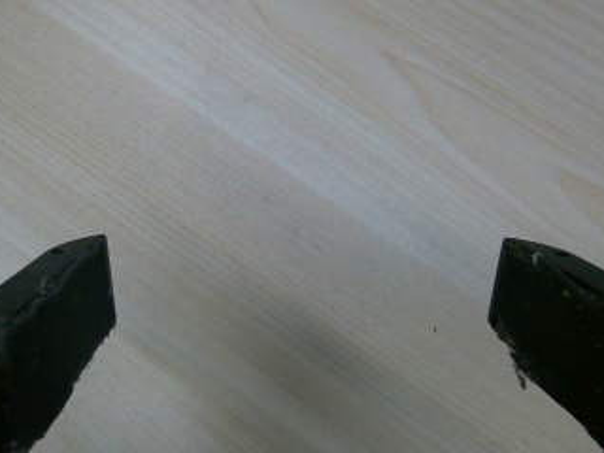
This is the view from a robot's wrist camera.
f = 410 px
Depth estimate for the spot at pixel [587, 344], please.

Approximately 6.9 centimetres.

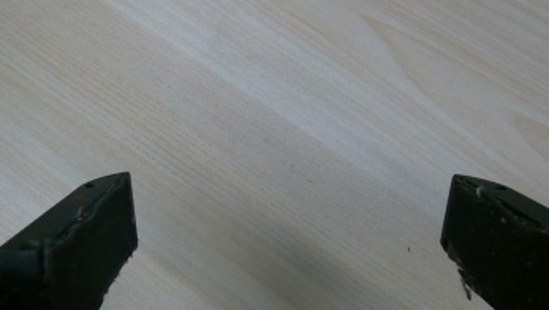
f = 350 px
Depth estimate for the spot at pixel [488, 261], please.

Approximately 7.6 centimetres.

